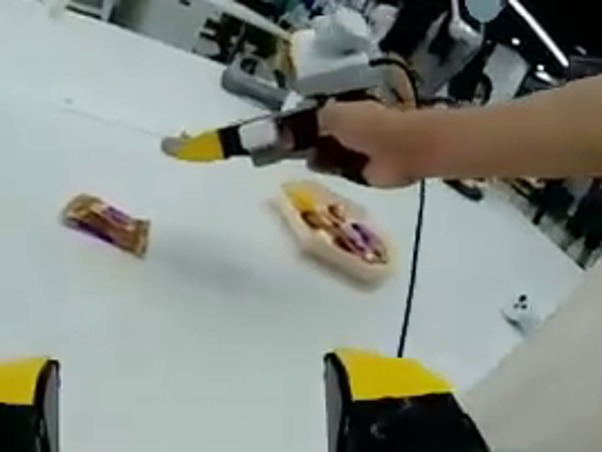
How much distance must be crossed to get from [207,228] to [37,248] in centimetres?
21.9

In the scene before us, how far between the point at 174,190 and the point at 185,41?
2.701m

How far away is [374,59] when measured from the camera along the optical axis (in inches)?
16.00

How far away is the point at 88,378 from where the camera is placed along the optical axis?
0.967 ft

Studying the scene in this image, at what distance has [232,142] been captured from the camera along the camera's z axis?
41.6 cm

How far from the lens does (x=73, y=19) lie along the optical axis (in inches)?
37.40

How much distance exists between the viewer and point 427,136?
0.385m

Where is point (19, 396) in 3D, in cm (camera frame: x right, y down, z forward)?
(-5.5, 3.8, 8.2)

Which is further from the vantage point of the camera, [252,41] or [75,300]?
[252,41]

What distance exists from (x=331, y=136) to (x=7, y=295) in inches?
11.65

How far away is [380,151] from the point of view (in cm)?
40.3

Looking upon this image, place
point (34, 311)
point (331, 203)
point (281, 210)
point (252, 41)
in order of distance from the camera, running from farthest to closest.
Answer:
1. point (252, 41)
2. point (331, 203)
3. point (281, 210)
4. point (34, 311)

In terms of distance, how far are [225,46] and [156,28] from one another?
1.334 meters

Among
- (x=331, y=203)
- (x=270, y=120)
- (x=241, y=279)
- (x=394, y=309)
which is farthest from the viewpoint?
(x=331, y=203)

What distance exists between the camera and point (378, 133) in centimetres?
39.8

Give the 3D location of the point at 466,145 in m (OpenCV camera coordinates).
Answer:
(0.138, -0.060, 0.375)

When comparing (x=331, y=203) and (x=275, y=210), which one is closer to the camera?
(x=275, y=210)

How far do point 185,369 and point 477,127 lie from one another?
300 millimetres

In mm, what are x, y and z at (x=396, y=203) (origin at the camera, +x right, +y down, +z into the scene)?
(212, -44, 1042)

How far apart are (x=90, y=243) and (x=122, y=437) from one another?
0.197 metres

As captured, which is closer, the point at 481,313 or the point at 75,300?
the point at 75,300

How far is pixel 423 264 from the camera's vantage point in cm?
82.4

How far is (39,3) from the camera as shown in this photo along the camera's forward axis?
3.052 ft
